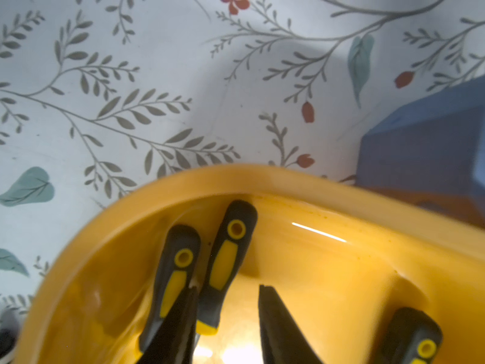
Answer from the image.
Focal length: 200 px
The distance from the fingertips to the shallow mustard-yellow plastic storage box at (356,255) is 7 cm.
